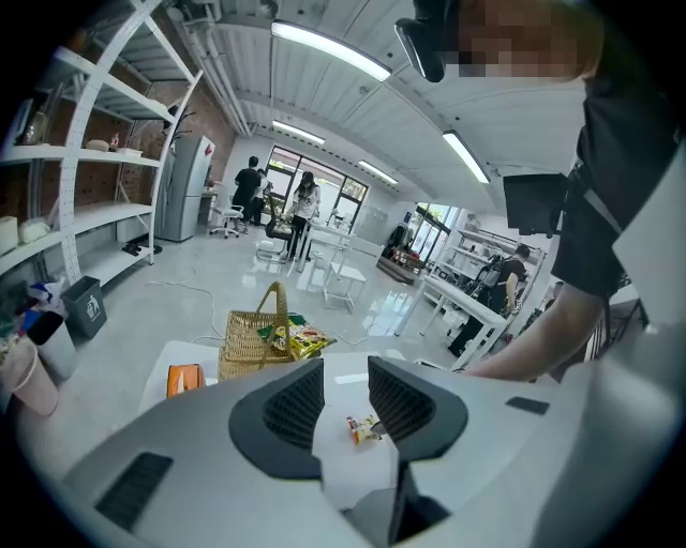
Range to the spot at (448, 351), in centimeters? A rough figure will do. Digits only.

179

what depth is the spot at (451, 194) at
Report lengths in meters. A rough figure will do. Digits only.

3.53

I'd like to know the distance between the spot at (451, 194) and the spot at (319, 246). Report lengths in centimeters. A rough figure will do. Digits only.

385

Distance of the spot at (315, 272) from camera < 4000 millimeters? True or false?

True.

